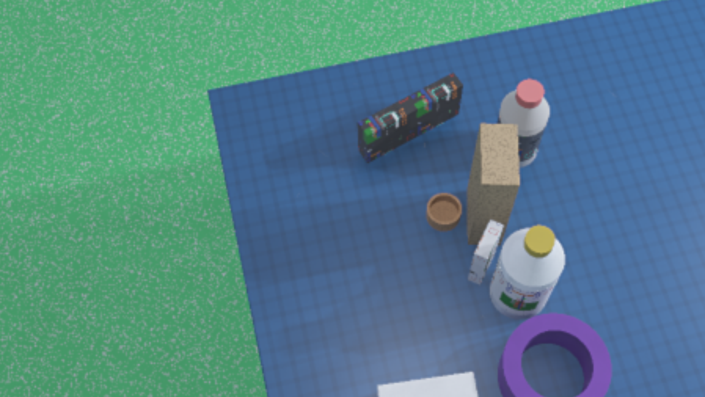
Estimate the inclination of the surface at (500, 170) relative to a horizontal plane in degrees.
0
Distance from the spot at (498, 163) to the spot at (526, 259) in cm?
10.2
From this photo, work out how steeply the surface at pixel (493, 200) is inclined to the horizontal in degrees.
90
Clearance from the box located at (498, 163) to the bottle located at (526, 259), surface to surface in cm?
2.7
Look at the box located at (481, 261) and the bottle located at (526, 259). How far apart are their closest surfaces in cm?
1.0
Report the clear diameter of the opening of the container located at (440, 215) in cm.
3.5
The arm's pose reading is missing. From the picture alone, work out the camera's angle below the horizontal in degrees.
63
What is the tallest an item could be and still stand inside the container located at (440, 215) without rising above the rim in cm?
1.5
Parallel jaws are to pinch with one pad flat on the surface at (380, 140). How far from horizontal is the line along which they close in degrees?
0
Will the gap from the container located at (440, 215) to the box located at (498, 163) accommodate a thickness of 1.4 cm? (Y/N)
N
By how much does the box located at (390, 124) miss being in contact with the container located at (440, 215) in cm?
8.7
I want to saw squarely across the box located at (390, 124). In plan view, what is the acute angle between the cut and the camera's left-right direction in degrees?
62
